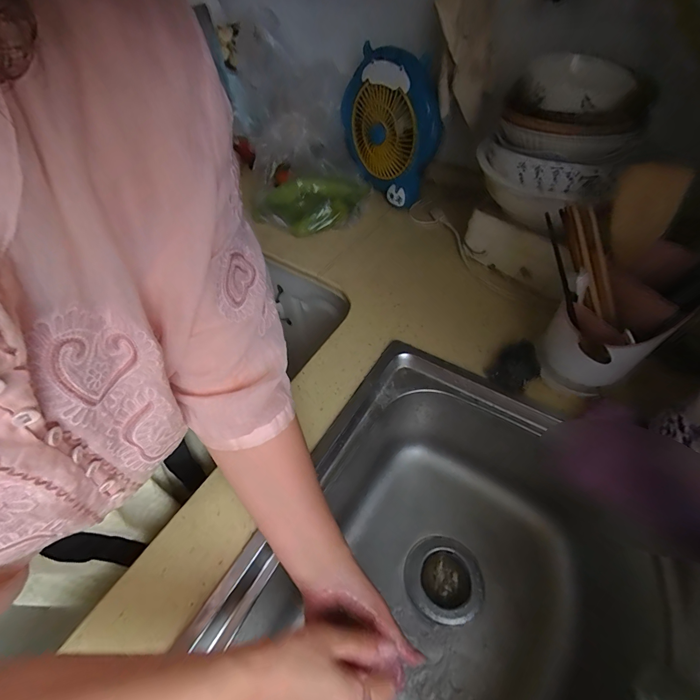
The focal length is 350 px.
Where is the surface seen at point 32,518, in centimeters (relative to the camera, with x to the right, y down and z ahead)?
(-17.9, 9.5, 19.8)

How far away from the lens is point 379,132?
2.412 ft

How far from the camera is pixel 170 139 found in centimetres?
17.5

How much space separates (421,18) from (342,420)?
673mm

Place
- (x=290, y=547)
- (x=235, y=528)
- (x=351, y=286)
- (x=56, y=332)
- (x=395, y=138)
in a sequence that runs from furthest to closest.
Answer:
(x=395, y=138) > (x=351, y=286) > (x=235, y=528) > (x=290, y=547) > (x=56, y=332)

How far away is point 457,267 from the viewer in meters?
0.658

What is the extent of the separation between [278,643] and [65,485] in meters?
0.206

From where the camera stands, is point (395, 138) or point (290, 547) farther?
point (395, 138)

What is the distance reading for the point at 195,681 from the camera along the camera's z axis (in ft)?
0.817

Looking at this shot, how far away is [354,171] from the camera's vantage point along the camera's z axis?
2.306 ft

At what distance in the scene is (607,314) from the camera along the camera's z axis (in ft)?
1.365

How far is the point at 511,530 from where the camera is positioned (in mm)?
531

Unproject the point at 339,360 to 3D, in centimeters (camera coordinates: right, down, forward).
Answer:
(-1.7, 1.7, 55.0)

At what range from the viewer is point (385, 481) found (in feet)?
1.994

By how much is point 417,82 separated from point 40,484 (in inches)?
30.02

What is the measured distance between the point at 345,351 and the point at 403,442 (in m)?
0.190

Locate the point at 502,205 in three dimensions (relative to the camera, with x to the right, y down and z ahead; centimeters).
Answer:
(24.5, -23.3, 56.8)

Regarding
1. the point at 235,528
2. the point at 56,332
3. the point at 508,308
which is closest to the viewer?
the point at 56,332

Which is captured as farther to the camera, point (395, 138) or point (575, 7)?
point (395, 138)

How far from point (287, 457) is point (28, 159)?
274 millimetres

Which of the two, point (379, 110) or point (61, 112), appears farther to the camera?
point (379, 110)

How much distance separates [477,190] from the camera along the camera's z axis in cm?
72.3

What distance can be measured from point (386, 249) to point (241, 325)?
53.1cm
